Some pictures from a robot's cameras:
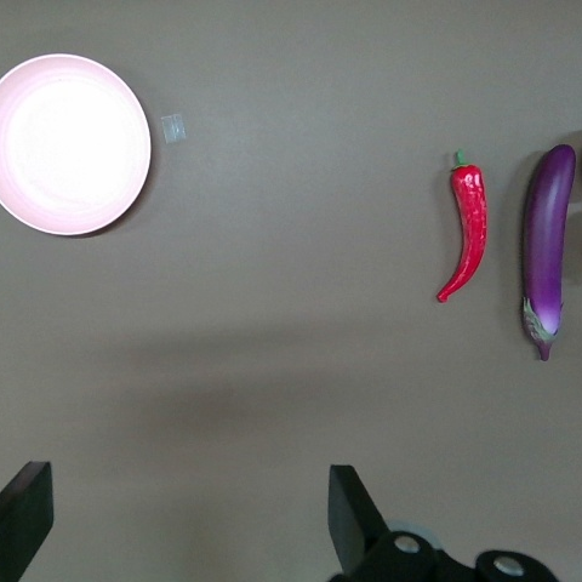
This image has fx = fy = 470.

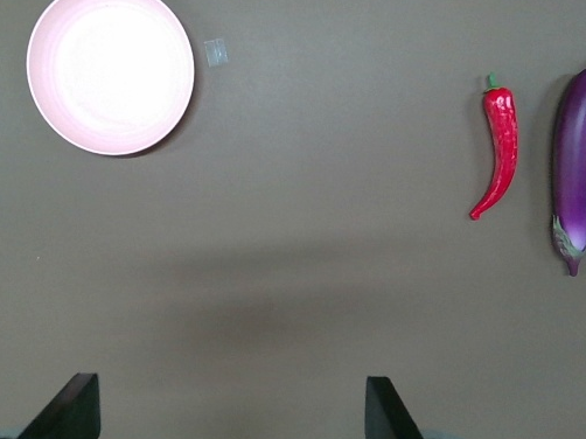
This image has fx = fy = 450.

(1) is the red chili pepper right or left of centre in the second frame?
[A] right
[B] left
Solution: [A]
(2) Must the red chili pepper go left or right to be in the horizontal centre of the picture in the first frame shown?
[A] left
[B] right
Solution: [A]
